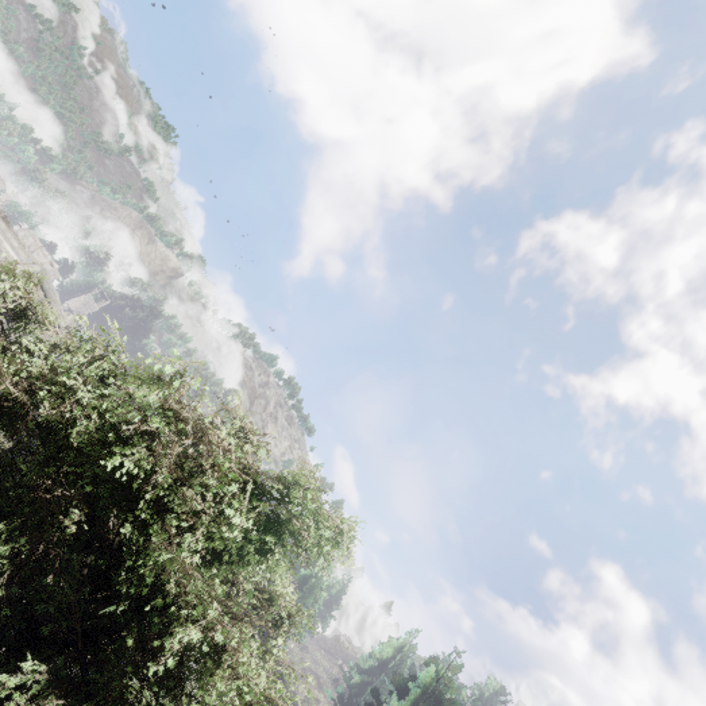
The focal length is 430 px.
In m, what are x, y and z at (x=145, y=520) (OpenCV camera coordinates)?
(-2.53, 2.05, 5.46)

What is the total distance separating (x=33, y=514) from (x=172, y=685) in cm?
286

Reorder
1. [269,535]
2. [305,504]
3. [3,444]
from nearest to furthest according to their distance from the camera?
[305,504], [269,535], [3,444]

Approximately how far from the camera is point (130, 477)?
563 centimetres

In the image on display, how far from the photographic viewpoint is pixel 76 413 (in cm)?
673

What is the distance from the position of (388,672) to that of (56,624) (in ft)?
135

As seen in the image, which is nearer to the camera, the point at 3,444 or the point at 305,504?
the point at 305,504

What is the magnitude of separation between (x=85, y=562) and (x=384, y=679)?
4430 cm

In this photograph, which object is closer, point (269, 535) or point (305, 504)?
point (305, 504)

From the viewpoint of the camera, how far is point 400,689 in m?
23.5

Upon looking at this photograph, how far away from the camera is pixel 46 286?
1766 centimetres

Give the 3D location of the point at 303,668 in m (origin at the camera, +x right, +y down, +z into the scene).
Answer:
(-6.41, 41.50, 57.94)

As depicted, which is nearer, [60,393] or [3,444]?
[60,393]

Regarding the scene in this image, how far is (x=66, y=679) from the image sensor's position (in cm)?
528

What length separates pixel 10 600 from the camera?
19.4 ft

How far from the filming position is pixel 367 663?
3748cm

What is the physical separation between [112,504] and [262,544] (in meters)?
2.27

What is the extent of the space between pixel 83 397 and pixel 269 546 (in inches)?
144

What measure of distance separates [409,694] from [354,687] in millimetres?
18872

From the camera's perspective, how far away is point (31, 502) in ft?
20.4

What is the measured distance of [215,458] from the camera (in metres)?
4.98

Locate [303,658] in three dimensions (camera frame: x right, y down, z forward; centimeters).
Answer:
(-708, 4426, 6394)

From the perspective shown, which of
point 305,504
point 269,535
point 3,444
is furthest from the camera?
point 3,444
